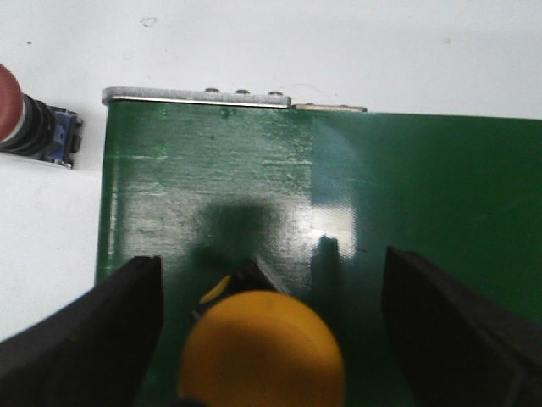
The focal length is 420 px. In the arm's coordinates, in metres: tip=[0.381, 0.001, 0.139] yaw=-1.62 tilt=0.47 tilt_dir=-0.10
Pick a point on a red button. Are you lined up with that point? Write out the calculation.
Red button: pixel (10, 89)
Spot straight below the gripper: (270, 305)
Gap right in the picture ≈ -0.105 m
Gap up in the picture ≈ 0.075 m
Picture right, in the arm's axes = (cos(yaw), sin(yaw)) = (cos(-1.62), sin(-1.62)) = (-0.049, -0.999)
Picture up, in the arm's axes = (-sin(yaw), cos(yaw)) = (0.999, -0.049)
Move = gap right × picture right + gap up × picture up = -0.105 × (-0.049, -0.999) + 0.075 × (0.999, -0.049) = (0.080, 0.101) m
New position = tip + move = (0.381, 0.001) + (0.080, 0.101) = (0.461, 0.102) m
Length of the move = √(0.080² + 0.101²) = 0.129 m
Lined up (within 0.02 m)? 0.129 ≥ 0.02, so no
